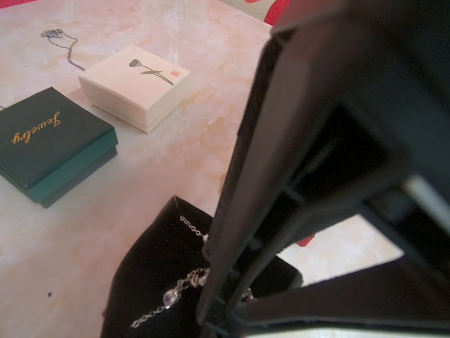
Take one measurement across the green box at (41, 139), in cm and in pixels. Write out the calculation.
Actual size ≈ 8.9 cm
Edges: (15, 103), (76, 185)
Size in pixels = √((76 - 15)² + (185 - 103)²) = 102 px
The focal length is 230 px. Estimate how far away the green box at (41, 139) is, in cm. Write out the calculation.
Depth = focal length × actual size / size in pixels = 230 × 8.9 / 102 = 20.1 cm
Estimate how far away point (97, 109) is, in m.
0.272
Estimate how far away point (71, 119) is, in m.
0.209
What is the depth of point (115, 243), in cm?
19.1
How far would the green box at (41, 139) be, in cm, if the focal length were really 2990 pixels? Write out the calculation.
Depth = focal length × actual size / size in pixels = 2990 × 8.9 / 102 = 260.9 cm
